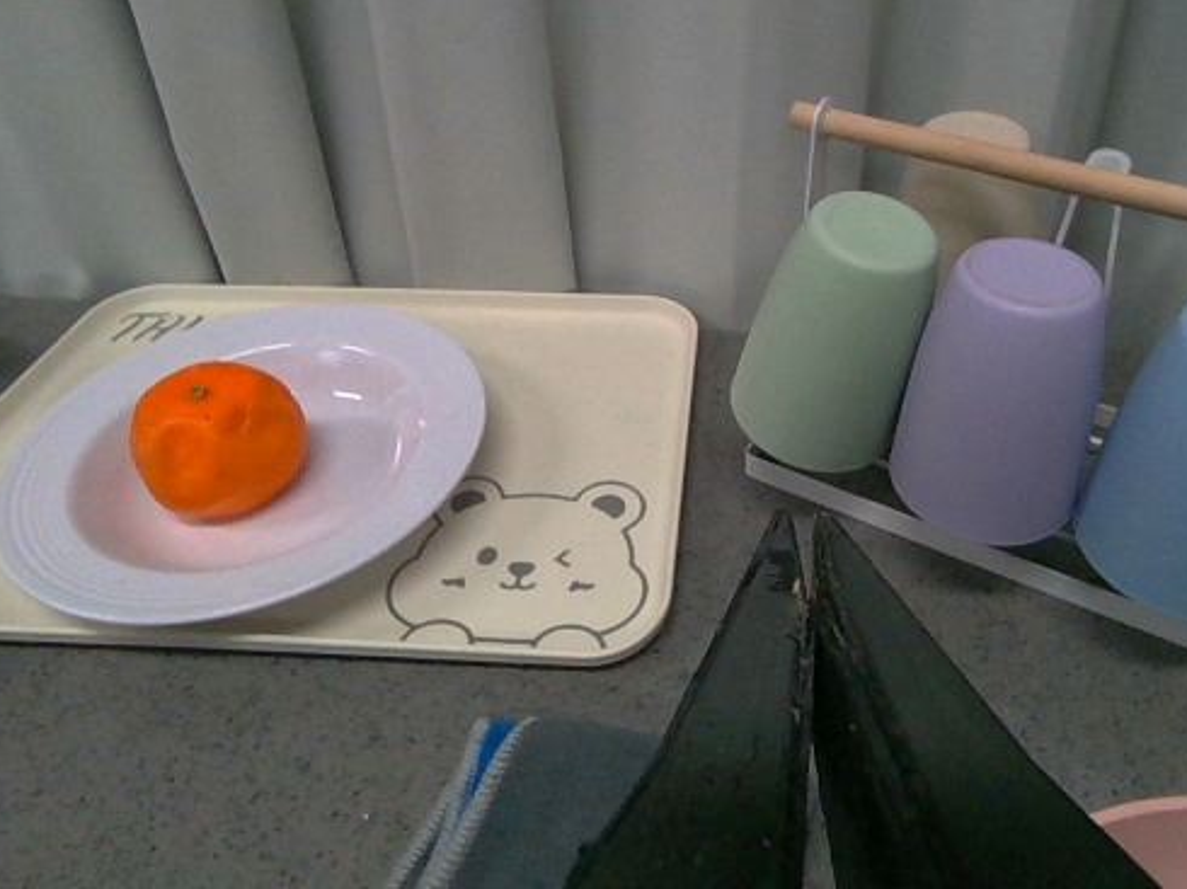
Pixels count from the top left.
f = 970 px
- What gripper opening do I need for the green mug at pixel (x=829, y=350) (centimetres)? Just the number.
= 6.6
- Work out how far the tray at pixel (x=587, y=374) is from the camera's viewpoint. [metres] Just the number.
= 0.569
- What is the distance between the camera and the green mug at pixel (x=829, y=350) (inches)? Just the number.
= 15.2
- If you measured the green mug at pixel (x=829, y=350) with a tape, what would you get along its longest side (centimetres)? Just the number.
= 12.1
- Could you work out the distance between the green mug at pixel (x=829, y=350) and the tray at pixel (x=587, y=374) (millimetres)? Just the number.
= 219
